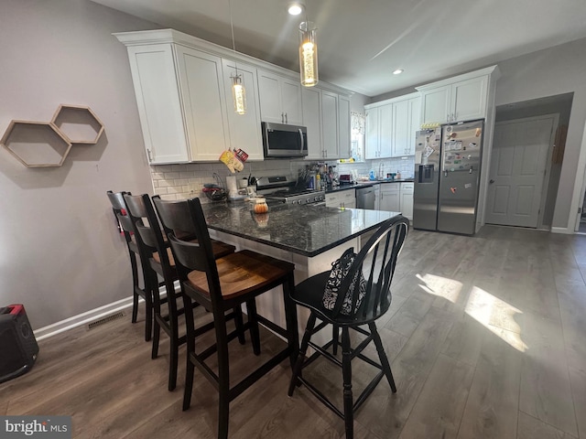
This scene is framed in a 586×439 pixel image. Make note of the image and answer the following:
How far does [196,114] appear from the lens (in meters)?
2.37

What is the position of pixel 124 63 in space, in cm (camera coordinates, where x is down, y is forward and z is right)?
(-143, 217, -154)

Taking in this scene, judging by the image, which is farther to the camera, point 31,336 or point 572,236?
point 572,236

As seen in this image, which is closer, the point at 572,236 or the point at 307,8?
the point at 307,8

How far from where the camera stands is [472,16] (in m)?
2.47

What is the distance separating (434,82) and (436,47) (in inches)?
41.6

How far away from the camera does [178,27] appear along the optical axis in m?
2.45

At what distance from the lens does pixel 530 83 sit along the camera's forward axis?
3600 mm

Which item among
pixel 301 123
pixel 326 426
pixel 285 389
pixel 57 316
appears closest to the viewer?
pixel 326 426

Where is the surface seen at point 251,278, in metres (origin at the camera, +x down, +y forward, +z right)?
(0.30, 1.19, -0.21)

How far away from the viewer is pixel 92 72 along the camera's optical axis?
2018 millimetres

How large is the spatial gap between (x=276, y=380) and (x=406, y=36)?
3.70 meters

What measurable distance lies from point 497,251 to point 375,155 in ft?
9.38

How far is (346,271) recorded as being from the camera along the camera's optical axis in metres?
1.04

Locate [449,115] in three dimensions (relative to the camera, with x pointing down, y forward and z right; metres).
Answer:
(-1.72, 3.92, 2.58)

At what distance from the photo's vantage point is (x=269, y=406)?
1300mm

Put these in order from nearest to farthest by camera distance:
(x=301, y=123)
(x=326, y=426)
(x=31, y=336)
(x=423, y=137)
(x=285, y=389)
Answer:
(x=326, y=426) < (x=285, y=389) < (x=31, y=336) < (x=301, y=123) < (x=423, y=137)

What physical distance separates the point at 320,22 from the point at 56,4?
2246 mm

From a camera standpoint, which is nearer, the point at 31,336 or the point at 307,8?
the point at 31,336

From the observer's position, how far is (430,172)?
13.5 ft

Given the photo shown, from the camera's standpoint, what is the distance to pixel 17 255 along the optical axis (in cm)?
184

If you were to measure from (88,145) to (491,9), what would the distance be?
4.06 metres

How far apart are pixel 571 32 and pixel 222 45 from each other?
14.4ft
